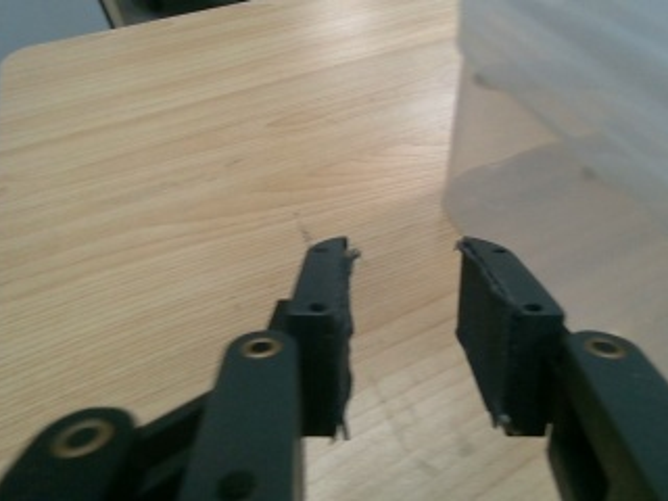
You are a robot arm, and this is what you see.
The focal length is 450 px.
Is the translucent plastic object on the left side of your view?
No, the translucent plastic object is on the right side of the view.
For this image, determine the depth of the spot at pixel 637,134.
around 116 mm
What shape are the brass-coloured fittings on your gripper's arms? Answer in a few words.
Round, like rings
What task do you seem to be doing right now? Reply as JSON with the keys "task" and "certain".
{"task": "unclear; the gripper is open and empty above a table", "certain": false}
How far is point 337,84 from me, looking through this camera?
around 321 mm
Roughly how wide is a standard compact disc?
A standard compact disc is 12 centimetres across.
Which of these two is further from the camera: point 531,335, point 84,51?
point 84,51
I need to know: is point 639,287 over 300 mm from the camera? Reply YES or NO.
NO
